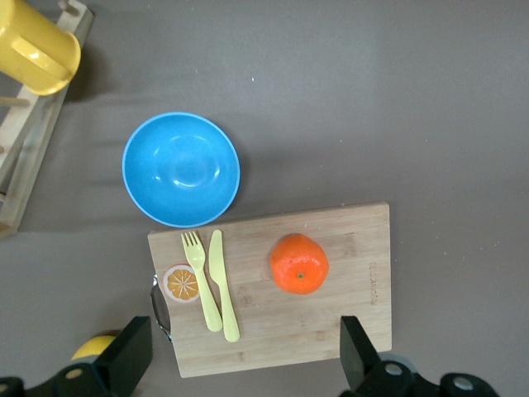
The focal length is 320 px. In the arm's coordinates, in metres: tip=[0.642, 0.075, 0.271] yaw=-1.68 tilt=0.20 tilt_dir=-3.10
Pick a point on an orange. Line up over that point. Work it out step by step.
Orange: pixel (298, 260)
Going straight down, the gripper lands at: (252, 189)
Error right in the picture ≈ 0.054 m
Error up in the picture ≈ -0.071 m
Picture right, in the arm's axes = (cos(yaw), sin(yaw)) = (cos(-1.68), sin(-1.68)) = (-0.109, -0.994)
Picture up, in the arm's axes = (-sin(yaw), cos(yaw)) = (0.994, -0.109)
Move = error right × picture right + error up × picture up = 0.054 × (-0.109, -0.994) + (-0.071) × (0.994, -0.109) = (-0.076, -0.046) m
Target = tip + move = (0.642, 0.075) + (-0.076, -0.046) = (0.566, 0.029) m
Distance to move = √((-0.076)² + (-0.046)²) = 0.089 m
Lined up before the move (within 0.02 m)? 0.089 ≥ 0.02, so no
